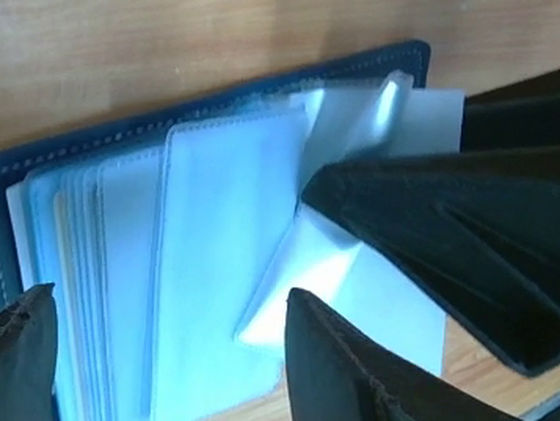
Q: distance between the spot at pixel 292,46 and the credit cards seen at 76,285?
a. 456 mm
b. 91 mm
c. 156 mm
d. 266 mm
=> b
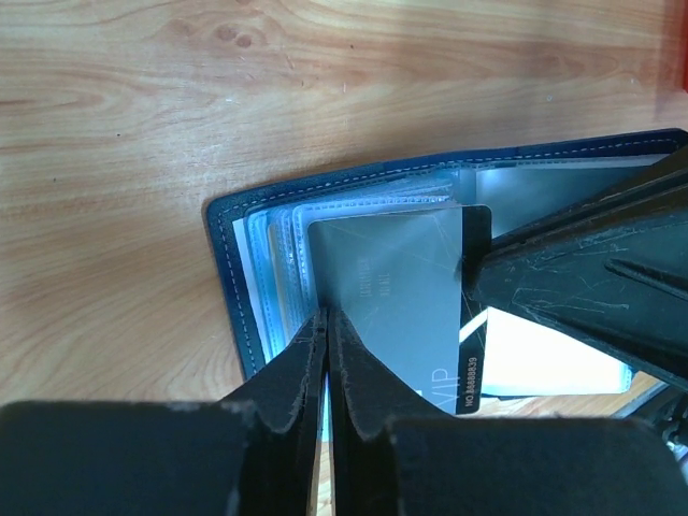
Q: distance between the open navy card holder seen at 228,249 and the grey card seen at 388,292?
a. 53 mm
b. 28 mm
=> a
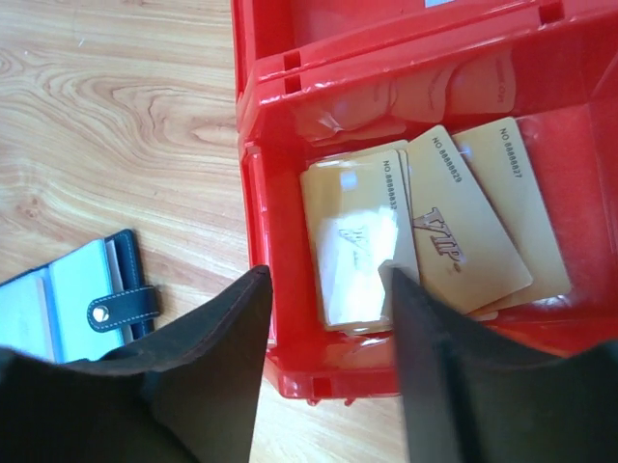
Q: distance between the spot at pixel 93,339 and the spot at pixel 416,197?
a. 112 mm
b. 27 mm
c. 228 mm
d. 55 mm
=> c
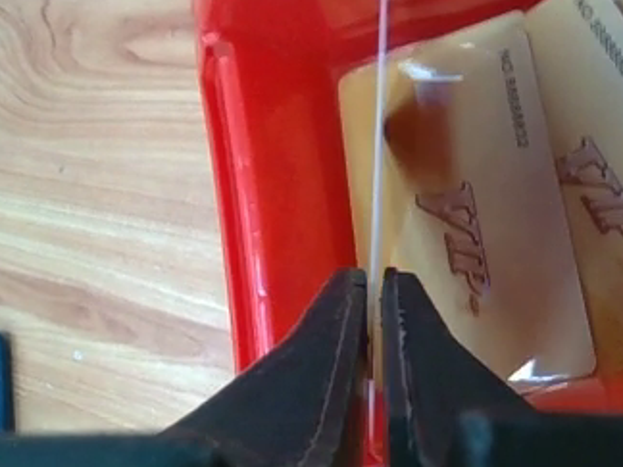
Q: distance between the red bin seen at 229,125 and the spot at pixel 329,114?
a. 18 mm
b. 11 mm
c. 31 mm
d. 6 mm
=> c
